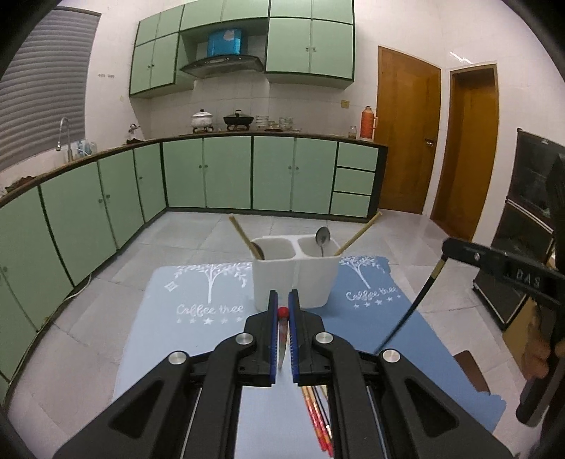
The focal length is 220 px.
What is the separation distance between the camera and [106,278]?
1.091 meters

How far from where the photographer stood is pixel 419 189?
7.628 ft

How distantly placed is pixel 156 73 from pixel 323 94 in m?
1.800

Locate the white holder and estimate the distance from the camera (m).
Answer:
(294, 282), 0.368 m

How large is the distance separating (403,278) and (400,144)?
1.684m

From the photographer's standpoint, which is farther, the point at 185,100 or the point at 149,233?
the point at 185,100

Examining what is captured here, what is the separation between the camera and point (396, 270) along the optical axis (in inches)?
54.32

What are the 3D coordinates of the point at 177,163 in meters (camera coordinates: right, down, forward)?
(-1.031, -0.751, 1.843)

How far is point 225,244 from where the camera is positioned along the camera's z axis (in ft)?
5.168

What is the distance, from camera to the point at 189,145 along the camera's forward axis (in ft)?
5.754

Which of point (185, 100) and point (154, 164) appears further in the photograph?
point (185, 100)

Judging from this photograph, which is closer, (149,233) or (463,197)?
(149,233)

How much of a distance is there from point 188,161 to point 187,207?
48.6cm

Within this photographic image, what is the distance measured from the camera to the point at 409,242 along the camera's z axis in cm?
175.8

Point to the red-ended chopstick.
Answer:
[283,313]

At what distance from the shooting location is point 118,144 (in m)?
1.632

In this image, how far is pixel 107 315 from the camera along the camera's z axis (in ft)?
2.776

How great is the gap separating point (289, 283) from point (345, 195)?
1713mm

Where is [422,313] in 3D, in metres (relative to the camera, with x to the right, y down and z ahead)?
(0.818, 0.426, 1.022)
